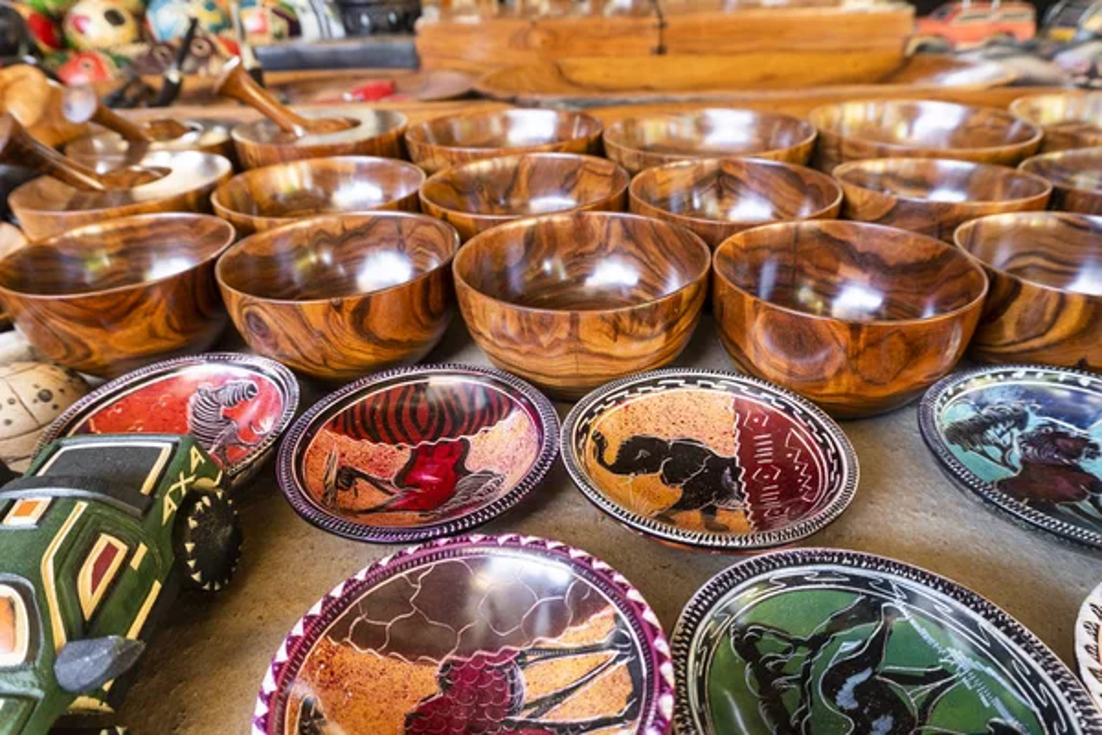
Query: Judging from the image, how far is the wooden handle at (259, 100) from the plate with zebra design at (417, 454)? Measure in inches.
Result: 14.5 inches
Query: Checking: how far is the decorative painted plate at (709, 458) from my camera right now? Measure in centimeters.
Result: 42.5 centimeters
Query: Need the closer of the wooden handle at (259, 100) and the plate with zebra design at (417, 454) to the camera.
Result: the plate with zebra design
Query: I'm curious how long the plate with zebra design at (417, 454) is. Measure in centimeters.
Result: 13.1 centimeters
